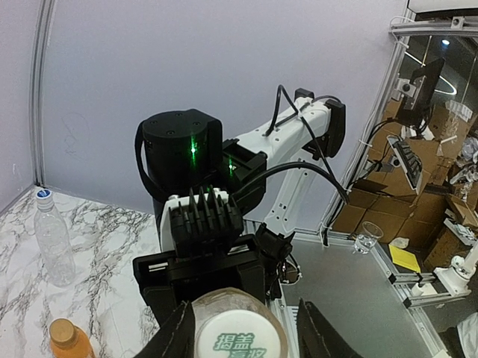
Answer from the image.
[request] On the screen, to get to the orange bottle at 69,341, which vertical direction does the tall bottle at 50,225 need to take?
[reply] down
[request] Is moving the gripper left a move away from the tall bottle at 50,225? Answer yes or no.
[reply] no
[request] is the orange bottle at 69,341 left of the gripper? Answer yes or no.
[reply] yes
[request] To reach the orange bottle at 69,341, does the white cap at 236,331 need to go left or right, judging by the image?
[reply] left
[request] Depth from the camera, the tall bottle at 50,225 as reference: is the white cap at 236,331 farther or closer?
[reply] closer
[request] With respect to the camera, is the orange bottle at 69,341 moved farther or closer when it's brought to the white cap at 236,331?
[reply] closer
